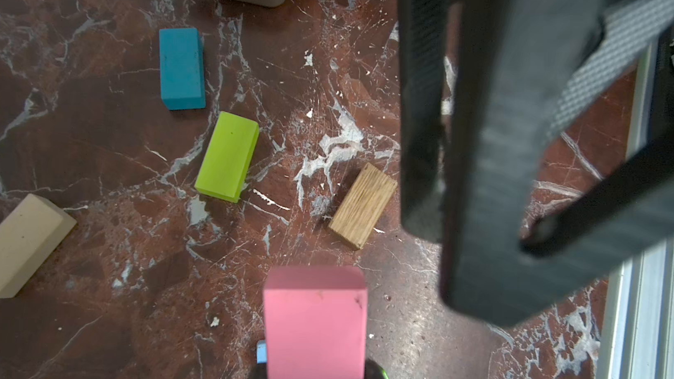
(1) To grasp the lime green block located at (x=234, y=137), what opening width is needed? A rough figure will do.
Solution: Best guess: 3 cm.
